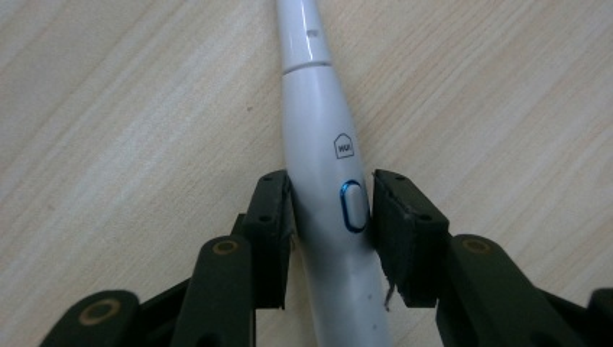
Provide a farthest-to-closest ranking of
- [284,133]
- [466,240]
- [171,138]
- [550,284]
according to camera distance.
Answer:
1. [550,284]
2. [171,138]
3. [284,133]
4. [466,240]

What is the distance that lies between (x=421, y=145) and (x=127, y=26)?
10.9cm

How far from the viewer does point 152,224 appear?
11.0 cm

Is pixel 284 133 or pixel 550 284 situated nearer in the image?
pixel 284 133

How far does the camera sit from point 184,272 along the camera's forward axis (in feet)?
0.370

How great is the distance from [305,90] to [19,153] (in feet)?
0.324

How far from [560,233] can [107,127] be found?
0.576ft

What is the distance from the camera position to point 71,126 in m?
0.104

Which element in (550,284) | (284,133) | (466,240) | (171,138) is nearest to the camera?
(466,240)

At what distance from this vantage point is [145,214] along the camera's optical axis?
0.359 ft

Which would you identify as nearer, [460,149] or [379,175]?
[379,175]

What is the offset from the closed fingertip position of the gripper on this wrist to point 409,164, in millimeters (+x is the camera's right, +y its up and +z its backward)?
(29, 11, -3)

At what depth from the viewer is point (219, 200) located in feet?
0.365

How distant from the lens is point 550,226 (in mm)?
125

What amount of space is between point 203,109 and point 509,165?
116mm

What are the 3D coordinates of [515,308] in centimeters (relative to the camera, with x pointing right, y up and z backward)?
(3.4, -2.2, -5.0)

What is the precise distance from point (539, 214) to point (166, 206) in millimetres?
143

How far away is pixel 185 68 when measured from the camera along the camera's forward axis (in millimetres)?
106

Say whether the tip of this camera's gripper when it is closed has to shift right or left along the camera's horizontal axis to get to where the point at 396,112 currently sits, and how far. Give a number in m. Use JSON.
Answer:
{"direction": "right", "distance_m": 0.023}

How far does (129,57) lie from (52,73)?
0.025 meters

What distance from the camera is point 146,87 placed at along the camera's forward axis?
0.105m

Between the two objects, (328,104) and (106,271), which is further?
(106,271)

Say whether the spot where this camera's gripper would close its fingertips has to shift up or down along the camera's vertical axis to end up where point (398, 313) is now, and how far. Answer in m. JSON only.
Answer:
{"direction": "down", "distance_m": 0.047}

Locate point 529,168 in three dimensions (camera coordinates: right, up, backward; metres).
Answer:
(0.087, 0.002, -0.121)

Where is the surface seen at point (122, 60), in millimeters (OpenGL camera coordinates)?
(-61, 38, -103)

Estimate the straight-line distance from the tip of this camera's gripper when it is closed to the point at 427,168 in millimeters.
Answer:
37

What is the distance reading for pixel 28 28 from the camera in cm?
10.0
